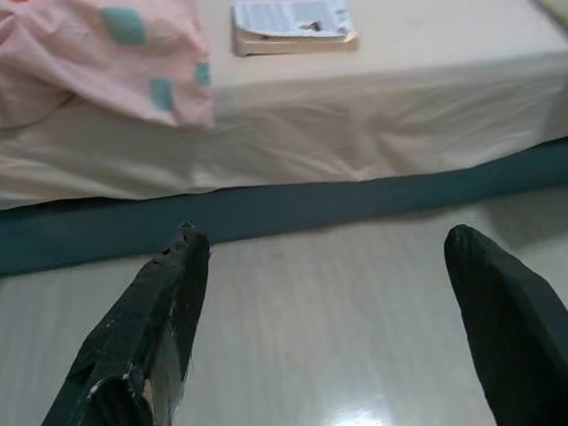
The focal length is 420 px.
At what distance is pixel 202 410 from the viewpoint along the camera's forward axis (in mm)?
743

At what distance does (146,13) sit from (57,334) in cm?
63.1

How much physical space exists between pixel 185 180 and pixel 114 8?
289 millimetres

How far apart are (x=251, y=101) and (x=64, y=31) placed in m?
0.258

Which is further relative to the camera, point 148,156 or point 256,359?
point 256,359

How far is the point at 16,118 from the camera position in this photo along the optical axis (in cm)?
56.4

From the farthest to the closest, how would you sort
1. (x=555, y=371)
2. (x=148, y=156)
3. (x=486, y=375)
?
(x=148, y=156) → (x=486, y=375) → (x=555, y=371)

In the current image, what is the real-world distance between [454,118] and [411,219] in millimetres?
323

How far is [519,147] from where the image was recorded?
835 millimetres

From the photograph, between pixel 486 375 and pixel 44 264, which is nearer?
pixel 486 375

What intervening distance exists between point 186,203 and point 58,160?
9.35 inches

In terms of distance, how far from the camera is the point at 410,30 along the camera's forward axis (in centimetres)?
71.6

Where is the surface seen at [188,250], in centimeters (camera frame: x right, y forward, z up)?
(-2.0, 9.1, -0.8)

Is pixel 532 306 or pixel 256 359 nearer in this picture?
pixel 532 306

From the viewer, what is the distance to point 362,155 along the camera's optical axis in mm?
772

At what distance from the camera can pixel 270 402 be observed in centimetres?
75.4

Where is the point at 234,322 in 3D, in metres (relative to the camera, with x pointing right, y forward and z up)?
(-0.098, 0.844, -0.218)

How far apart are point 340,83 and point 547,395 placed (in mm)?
633

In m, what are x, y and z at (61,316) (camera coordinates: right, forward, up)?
(-0.445, 0.846, -0.207)

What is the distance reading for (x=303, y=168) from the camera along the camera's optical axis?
76.7cm

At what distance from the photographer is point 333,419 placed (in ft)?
2.425

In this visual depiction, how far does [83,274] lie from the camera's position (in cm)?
90.3

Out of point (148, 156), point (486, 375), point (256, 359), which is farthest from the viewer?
point (256, 359)
